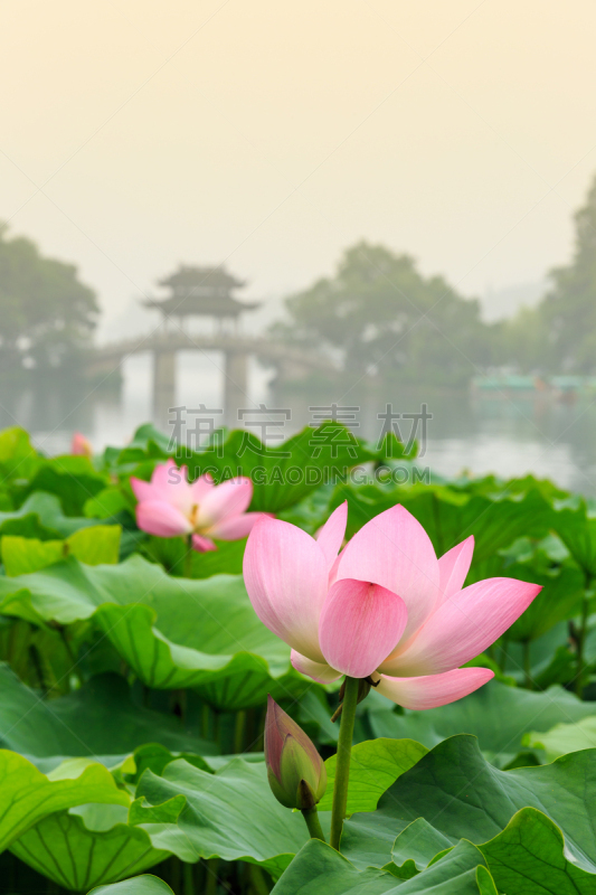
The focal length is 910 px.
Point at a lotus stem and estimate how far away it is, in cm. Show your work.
Pixel: (343, 760)
Opposite edges: (334, 847), (352, 679)
Apparent size = sqrt((352 - 334)^2 + (847 - 679)^2) = 169 px
Actual size ≈ 12.0 cm
Distance from the camera = focal length * actual size / apparent size = 910 * 12.0 / 169 = 64.6 cm
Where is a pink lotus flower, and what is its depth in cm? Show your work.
Pixel: (380, 604)
Opposite edges: (244, 564), (497, 638)
Apparent size = sqrt((497 - 244)^2 + (638 - 564)^2) = 264 px
Actual size ≈ 19.1 cm
Distance from the camera = focal length * actual size / apparent size = 910 * 19.1 / 264 = 65.8 cm
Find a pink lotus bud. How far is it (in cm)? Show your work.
Pixel: (292, 761)
Opposite edges: (270, 696), (309, 809)
Apparent size = sqrt((309 - 270)^2 + (809 - 696)^2) = 120 px
Actual size ≈ 8.5 cm
Distance from the camera = focal length * actual size / apparent size = 910 * 8.5 / 120 = 64.5 cm
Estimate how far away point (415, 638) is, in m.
0.666
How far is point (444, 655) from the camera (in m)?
0.659
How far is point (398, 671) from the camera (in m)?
0.668
